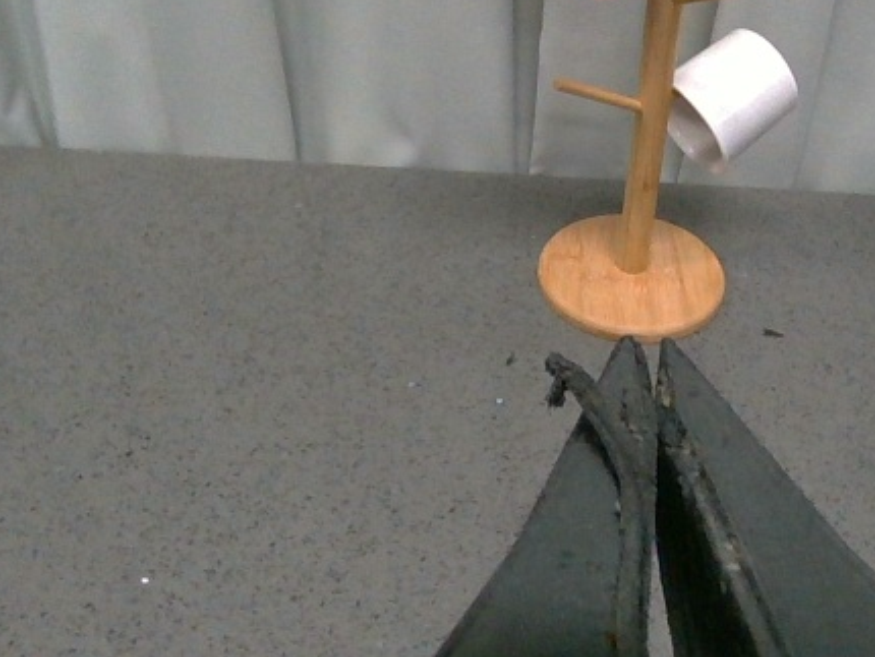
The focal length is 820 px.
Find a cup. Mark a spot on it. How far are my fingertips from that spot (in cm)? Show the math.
Where the fingertips would meet: pixel (642, 363), depth ≈ 10.2 cm
Cup: pixel (735, 90), depth ≈ 48.8 cm
Ahead = object depth - fingertip depth = 48.8 - 10.2 = 38.6 cm
Right of the fingertips ≈ 9.5 cm
Down from the fingertips ≈ -9.4 cm
Total distance = √(ahead² + right² + down²) = √(38.6² + 9.5² + (-9.4)²) = 40.8 cm
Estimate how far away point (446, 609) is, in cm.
36.4
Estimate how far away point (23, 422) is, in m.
0.44
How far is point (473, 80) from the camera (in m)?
0.64
